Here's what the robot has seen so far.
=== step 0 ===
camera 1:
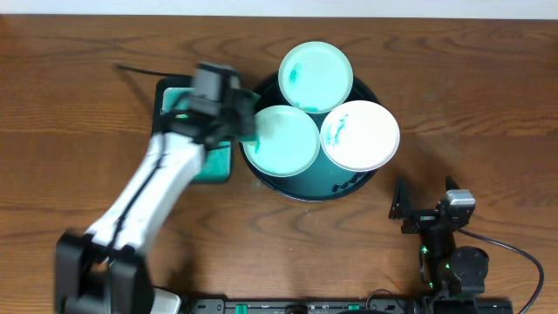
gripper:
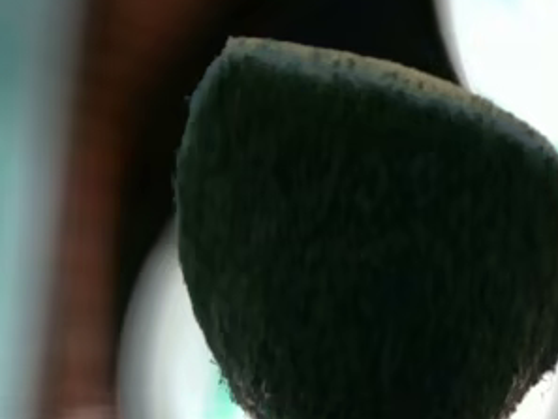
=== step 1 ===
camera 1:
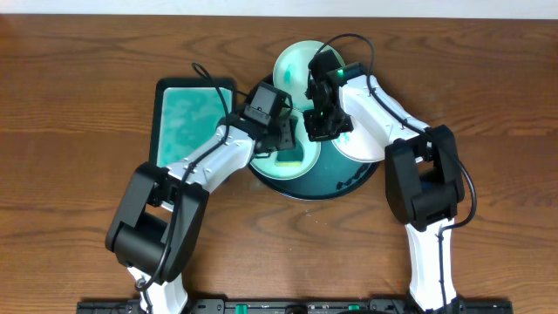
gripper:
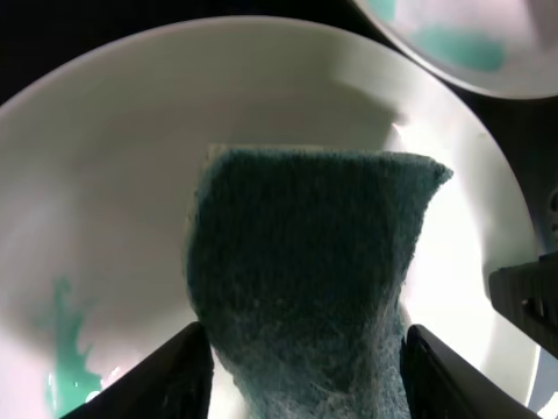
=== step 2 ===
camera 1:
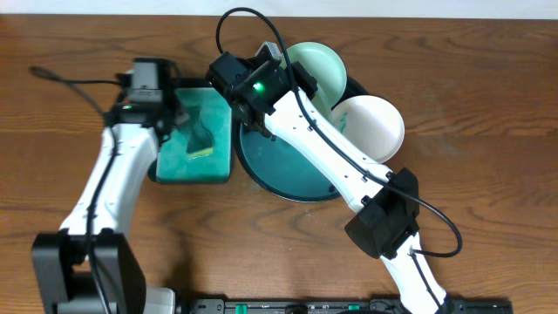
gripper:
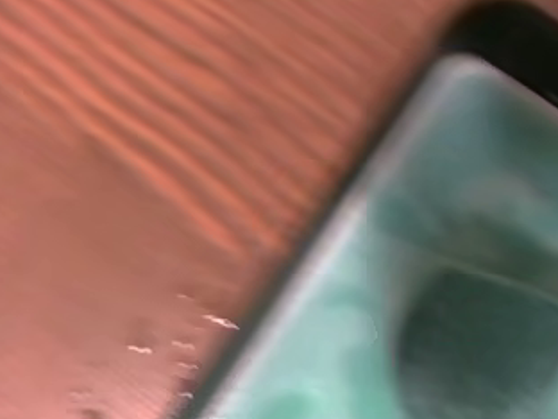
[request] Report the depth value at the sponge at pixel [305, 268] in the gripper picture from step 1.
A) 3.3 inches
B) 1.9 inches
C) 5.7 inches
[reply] A
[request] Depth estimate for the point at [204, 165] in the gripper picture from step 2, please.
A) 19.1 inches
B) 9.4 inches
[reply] B
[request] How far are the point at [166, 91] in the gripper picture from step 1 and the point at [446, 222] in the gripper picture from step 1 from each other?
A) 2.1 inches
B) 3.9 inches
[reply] B
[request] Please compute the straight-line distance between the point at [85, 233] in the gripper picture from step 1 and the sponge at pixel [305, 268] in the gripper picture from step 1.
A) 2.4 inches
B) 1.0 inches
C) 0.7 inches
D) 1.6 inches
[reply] A
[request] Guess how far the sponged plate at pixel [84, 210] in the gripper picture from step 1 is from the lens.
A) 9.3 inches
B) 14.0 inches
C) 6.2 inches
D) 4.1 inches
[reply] D
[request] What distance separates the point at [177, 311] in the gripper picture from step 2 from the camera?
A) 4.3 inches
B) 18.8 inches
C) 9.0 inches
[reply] C
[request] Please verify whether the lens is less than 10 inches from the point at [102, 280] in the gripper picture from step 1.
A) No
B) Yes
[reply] B
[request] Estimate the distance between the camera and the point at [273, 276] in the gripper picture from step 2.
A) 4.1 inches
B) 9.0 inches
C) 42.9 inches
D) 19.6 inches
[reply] B
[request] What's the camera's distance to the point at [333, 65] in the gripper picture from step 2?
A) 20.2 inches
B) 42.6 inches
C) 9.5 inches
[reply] C
